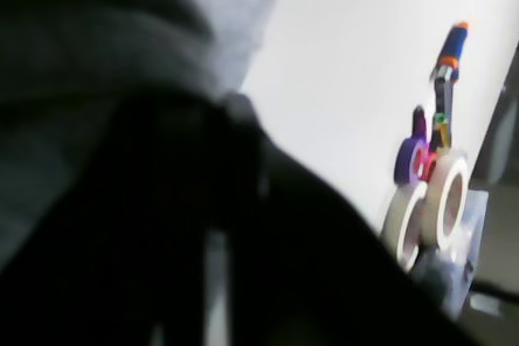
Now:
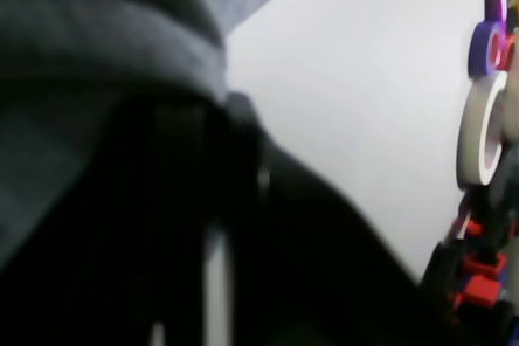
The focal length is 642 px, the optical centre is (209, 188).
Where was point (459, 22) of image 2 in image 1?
[390, 138]
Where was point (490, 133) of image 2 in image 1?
[408, 234]
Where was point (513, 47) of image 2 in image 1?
[434, 163]
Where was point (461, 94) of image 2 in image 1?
[387, 196]
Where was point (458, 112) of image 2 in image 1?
[383, 212]
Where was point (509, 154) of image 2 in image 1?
[424, 257]
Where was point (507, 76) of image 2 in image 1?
[427, 187]
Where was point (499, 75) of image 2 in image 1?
[420, 185]
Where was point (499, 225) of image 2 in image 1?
hidden
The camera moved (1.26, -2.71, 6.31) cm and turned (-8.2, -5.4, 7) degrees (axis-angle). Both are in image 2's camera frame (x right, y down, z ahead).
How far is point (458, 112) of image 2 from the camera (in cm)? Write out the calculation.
Same point in image 1: (383, 212)
Lens distortion: small
With the camera's turn undone = (383, 212) rotated by (8.2, 5.4, -7) degrees = (447, 93)
Disparity in y = 93 − 112 = -19 px
Pixels from centre = 93 − 188 = -95 px
Depth = (focal length × move down − pixels from centre × move ahead) ÷ disparity = (642 × (-2.71) − (-95) × 6.31) ÷ (-19) = (-1739.82 − (-599.45)) ÷ (-19) = -1140.37 ÷ (-19) = 60.0 cm
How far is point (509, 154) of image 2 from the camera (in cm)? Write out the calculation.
Same point in image 1: (424, 257)
Lens distortion: small
With the camera's turn undone = (424, 257) rotated by (8.2, 5.4, -7) degrees = (495, 134)
Disparity in y = 134 − 154 = -20 px
Pixels from centre = 134 − 188 = -54 px
Depth = (focal length × move down − pixels from centre × move ahead) ÷ disparity = (642 × (-2.71) − (-54) × 6.31) ÷ (-20) = (-1739.82 − (-340.74)) ÷ (-20) = -1399.08 ÷ (-20) = 70.0 cm
